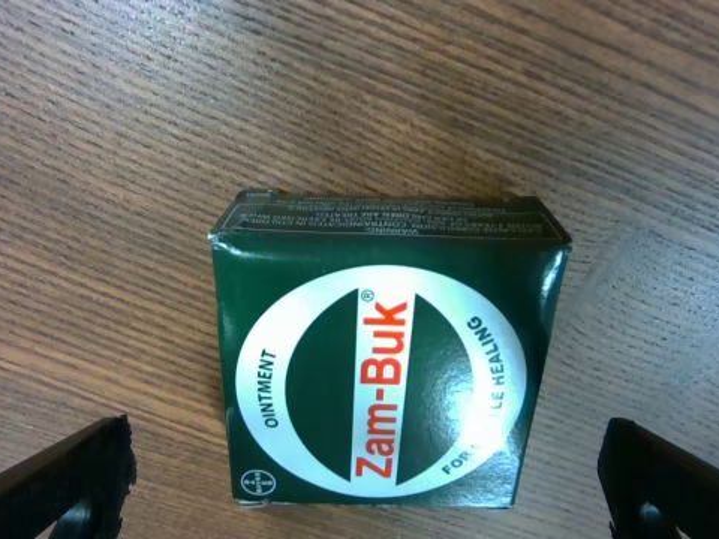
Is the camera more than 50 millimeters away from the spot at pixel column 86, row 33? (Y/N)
Y

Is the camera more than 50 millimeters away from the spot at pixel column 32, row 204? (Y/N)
Y

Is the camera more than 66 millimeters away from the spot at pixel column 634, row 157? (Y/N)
Y

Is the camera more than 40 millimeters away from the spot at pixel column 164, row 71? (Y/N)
Y

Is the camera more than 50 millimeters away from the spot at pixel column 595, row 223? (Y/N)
Y

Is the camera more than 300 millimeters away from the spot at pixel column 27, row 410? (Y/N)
N

